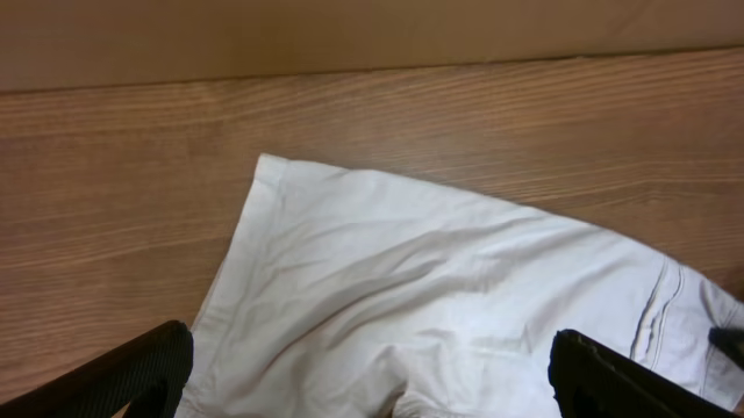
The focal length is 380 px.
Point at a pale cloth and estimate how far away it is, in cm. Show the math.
Position in the image: (403, 283)
Opposite edges: (213, 286), (715, 286)
Size in the image = 715 − 213 = 502 px
Real size ≈ 52.3 cm
Distance from the camera = focal length × real size / size in the image = 380 × 52.3 / 502 = 39.6 cm
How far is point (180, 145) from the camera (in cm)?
37.7
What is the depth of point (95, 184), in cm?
36.3
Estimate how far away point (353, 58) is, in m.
0.384
